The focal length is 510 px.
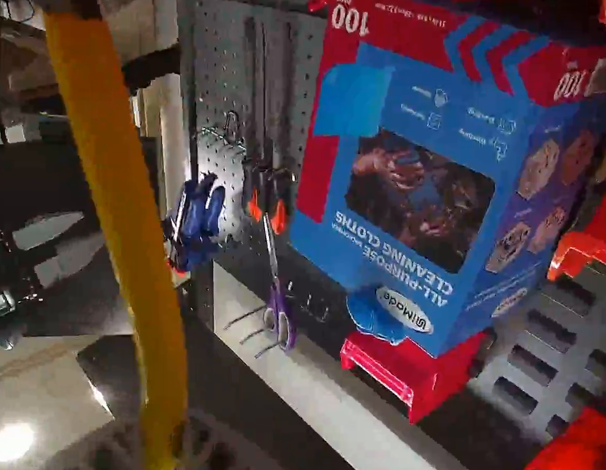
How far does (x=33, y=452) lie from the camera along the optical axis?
2.137 meters

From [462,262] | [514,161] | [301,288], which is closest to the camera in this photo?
[514,161]

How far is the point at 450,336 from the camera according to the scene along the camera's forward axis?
1.342 feet

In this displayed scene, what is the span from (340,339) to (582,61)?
583mm

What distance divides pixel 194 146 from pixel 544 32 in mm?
721

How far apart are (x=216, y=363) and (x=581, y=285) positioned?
28.37 inches

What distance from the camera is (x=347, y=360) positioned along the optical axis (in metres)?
0.624

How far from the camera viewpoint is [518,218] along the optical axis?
370 millimetres

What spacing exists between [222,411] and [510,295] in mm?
654

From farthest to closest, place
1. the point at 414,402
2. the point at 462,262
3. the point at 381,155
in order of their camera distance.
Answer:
1. the point at 414,402
2. the point at 381,155
3. the point at 462,262

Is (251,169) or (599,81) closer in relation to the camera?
(599,81)

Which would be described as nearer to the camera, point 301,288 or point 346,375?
point 301,288

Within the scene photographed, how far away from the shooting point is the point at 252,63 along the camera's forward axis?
767 mm

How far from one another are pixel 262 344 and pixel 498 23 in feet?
3.305

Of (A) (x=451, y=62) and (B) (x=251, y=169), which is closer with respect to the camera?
(A) (x=451, y=62)

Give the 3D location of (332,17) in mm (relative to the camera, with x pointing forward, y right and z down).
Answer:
(405, 26, -165)

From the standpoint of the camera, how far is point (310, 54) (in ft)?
2.247

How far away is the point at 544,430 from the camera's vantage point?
0.608m

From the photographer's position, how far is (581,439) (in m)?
0.501

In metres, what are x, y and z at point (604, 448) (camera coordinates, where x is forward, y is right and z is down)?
(0.495, 0.294, 0.196)

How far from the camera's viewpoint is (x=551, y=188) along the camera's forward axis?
383mm

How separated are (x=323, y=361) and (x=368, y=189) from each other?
2.328 ft

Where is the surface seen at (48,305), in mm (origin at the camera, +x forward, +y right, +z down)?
(800, -425, 117)
